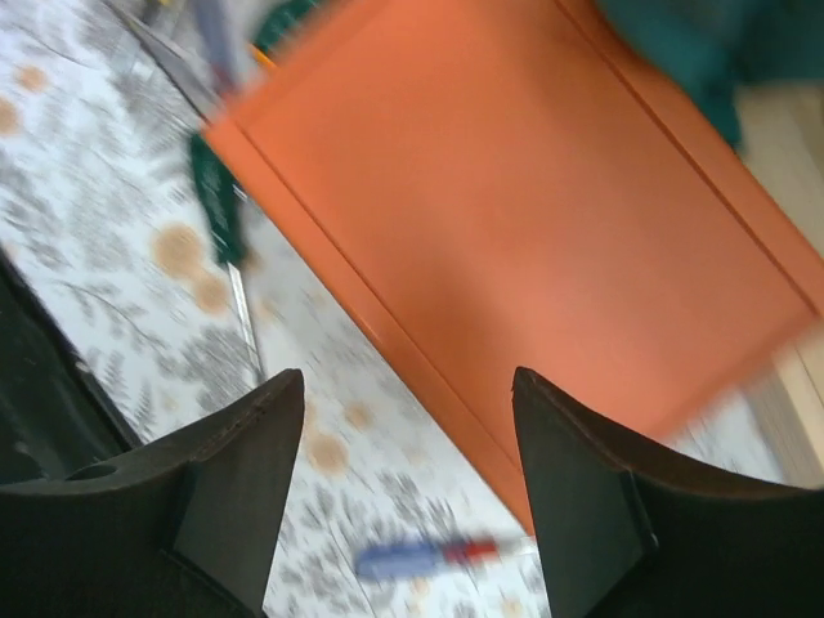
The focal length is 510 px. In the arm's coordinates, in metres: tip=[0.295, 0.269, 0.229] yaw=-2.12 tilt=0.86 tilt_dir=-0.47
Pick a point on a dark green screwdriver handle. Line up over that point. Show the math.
Dark green screwdriver handle: pixel (213, 179)
Going straight down, the gripper lands at: (424, 356)
Offset right in the picture ≈ -0.153 m
Offset up in the picture ≈ 0.108 m
Picture right, in the arm's axes = (cos(yaw), sin(yaw)) = (cos(-2.12), sin(-2.12)) = (-0.522, -0.853)
Picture up, in the arm's axes = (-sin(yaw), cos(yaw)) = (0.853, -0.522)
Move = offset right * picture right + offset up * picture up = -0.153 * (-0.522, -0.853) + 0.108 * (0.853, -0.522) = (0.172, 0.074) m
Target = tip + move = (0.295, 0.269) + (0.172, 0.074) = (0.467, 0.343) m
Distance to move = sqrt(0.172^2 + 0.074^2) = 0.187 m
Lined up already (within 0.02 m)? 0.187 >= 0.02, so no
